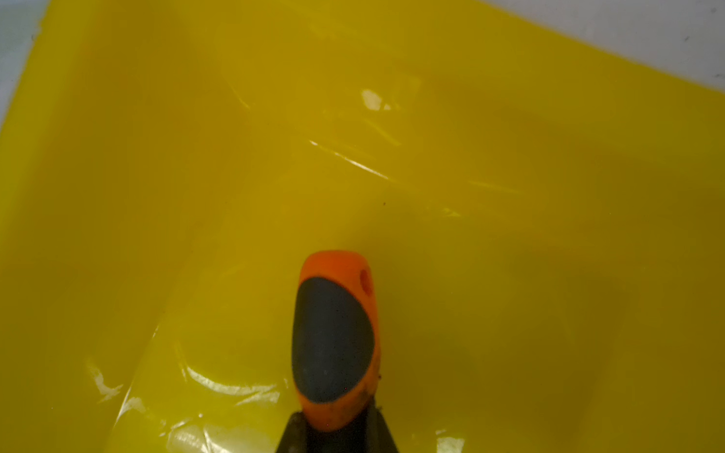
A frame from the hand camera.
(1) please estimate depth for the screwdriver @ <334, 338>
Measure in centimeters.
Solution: 7.9 cm from the camera.
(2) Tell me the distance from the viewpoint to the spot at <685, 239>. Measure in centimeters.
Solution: The spot at <685, 239> sits about 7.9 cm away.
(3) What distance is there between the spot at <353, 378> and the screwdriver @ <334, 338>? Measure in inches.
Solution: Around 0.4 in.
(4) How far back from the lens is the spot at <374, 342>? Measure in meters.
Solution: 0.084 m, roughly.
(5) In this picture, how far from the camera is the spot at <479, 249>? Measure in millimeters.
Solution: 124 mm from the camera.
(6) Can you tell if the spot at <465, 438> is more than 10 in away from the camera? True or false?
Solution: false
